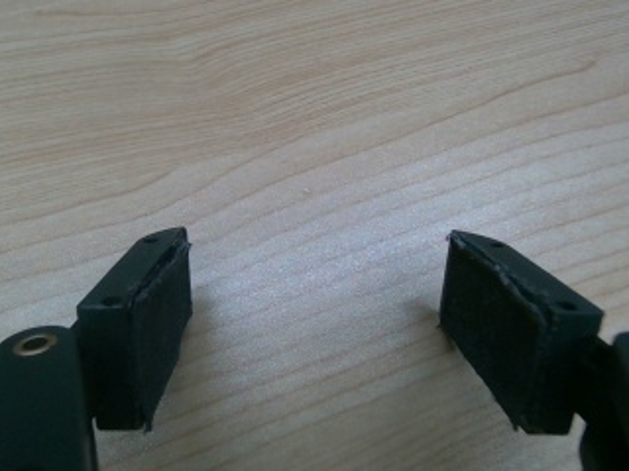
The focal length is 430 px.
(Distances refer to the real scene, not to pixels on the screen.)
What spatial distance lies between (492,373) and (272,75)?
4.64 inches

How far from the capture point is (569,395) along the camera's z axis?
0.068 metres

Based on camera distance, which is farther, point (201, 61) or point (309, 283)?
point (201, 61)

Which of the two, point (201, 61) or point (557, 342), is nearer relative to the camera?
point (557, 342)

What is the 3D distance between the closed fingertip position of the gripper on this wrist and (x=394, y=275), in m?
0.021

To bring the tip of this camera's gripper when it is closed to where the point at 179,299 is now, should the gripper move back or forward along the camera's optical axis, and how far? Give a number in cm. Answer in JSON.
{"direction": "back", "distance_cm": 3.0}

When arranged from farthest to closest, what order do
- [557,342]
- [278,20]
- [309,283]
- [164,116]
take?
[278,20], [164,116], [309,283], [557,342]

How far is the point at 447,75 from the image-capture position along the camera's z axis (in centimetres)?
15.6

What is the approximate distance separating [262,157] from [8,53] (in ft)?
0.349

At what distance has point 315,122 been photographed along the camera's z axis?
0.140 m

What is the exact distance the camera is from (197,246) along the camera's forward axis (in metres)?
0.114

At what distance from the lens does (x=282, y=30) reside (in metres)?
0.163

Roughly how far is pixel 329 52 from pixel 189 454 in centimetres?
13.8

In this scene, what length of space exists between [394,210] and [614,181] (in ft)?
0.228

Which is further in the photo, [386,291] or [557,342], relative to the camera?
[386,291]

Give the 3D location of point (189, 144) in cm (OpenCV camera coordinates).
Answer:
(-3.9, -2.9, 13.2)

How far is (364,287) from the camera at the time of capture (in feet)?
0.369

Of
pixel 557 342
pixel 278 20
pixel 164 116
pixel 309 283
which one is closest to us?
pixel 557 342

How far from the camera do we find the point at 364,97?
14.8 centimetres

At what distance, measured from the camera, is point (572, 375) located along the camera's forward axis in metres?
0.067

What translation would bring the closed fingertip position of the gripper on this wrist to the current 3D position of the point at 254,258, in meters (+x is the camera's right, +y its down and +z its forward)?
(-0.016, -0.001, 0.000)

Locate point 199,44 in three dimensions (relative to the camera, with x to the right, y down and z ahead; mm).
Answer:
(-43, -72, 156)

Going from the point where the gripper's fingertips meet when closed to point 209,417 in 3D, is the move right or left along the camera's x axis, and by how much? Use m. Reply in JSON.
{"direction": "left", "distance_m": 0.023}

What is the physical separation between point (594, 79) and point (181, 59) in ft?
0.486

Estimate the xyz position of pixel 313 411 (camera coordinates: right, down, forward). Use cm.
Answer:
(0.0, 4.0, 9.6)

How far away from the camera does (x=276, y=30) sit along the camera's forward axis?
0.163 metres

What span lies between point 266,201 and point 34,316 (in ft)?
0.222
